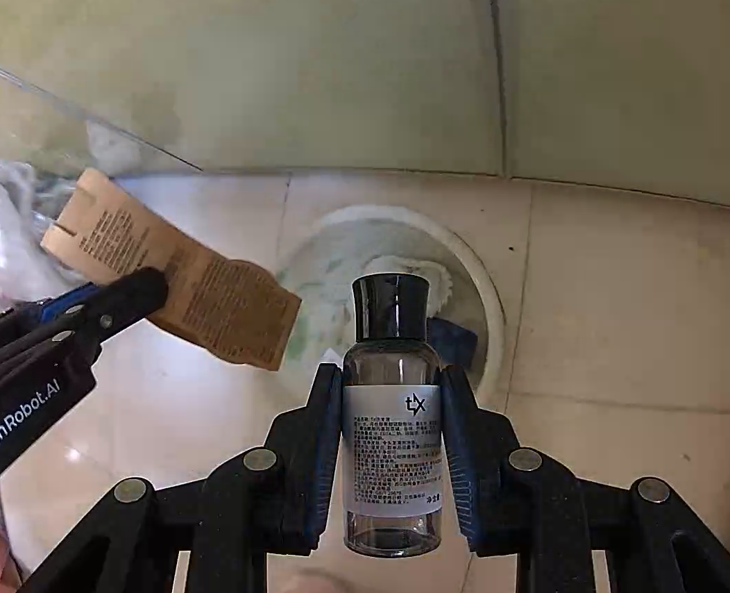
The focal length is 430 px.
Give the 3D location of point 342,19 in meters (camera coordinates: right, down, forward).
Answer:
(-0.010, -0.104, 0.137)

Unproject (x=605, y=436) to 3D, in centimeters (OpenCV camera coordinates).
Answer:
(20.4, 12.3, 31.2)

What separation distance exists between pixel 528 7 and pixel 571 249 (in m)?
0.254

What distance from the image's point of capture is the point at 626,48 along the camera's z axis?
0.115 m

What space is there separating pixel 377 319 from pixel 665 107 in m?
0.162

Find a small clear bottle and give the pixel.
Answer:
(395, 440)

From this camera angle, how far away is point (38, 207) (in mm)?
447

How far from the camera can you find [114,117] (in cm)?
24.9

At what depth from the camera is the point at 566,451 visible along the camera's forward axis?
0.320 meters

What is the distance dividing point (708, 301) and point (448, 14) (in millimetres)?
328

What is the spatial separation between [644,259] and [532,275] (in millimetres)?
102

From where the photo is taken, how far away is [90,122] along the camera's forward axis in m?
0.258

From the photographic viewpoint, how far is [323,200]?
16.24 inches

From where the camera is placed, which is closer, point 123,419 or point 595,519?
point 595,519

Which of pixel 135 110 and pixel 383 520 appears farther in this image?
pixel 135 110

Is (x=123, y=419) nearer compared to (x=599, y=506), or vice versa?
(x=599, y=506)

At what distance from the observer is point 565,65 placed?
139 millimetres

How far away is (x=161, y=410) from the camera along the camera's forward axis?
521 millimetres
